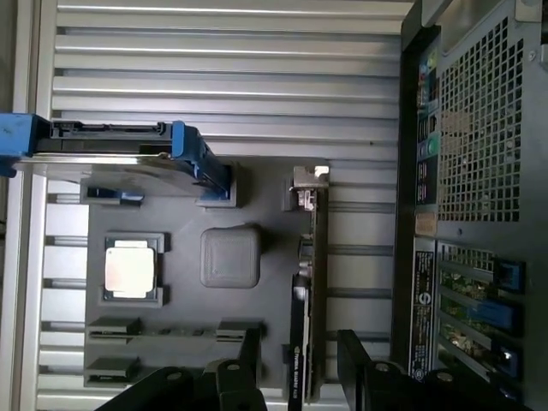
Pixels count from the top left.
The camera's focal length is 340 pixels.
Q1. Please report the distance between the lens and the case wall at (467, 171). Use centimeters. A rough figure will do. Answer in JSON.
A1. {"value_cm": 21}

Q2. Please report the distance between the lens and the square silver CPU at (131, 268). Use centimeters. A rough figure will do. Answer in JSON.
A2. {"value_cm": 28}

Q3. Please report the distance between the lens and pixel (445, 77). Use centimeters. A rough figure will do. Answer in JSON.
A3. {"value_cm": 24}

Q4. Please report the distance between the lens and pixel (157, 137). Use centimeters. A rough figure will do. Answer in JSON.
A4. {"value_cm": 15}

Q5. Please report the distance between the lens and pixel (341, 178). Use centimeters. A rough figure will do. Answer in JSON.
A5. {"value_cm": 30}

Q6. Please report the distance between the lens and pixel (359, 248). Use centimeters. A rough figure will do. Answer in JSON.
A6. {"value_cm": 30}

